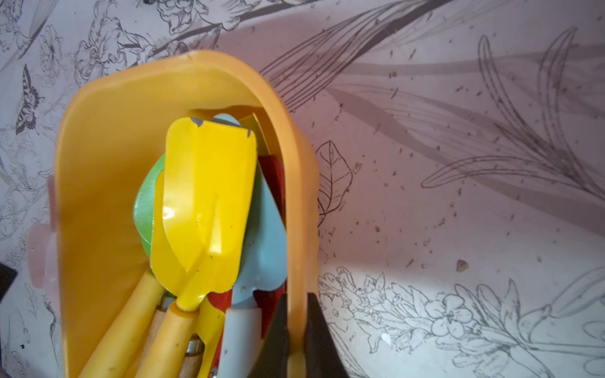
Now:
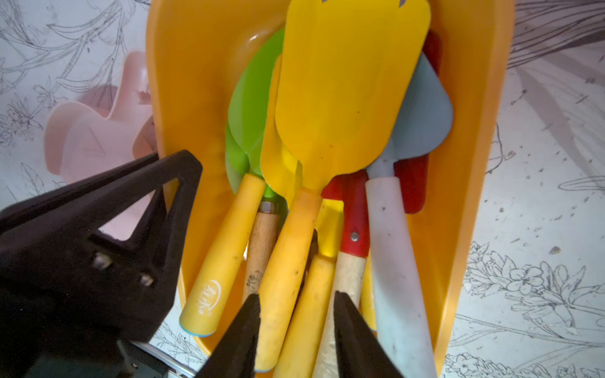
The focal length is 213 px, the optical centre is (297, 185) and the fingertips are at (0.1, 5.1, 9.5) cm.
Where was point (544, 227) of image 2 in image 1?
[433, 237]
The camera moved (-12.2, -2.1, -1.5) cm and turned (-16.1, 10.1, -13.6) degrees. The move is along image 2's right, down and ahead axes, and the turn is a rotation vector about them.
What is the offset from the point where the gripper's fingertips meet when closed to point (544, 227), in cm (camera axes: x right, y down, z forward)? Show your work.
In image 1: (433, 237)
Lens distortion: small
Corrected for the turn = (433, 237) rotated by (16.1, -10.1, 13.6) degrees = (374, 197)
Disparity in x = 374 - 544 = -170 px
Pixels from centre = 374 - 297 = 77 px
Depth = (focal length * move right - pixels from centre * move ahead) / disparity = (213 * (-12.2) - 77 * (-1.5)) / (-170) = (-2598.6 - (-115.5)) / (-170) = -2483.1 / (-170) = 14.6 cm
Right of the camera ≈ 17.1 cm
Down from the camera ≈ 2.7 cm
Offset = (right, down, depth) - fingertips = (17.1, 2.7, 14.6) - (0.1, 5.1, 9.5) = (17.0, -2.4, 5.1) cm
Between the fingers? no
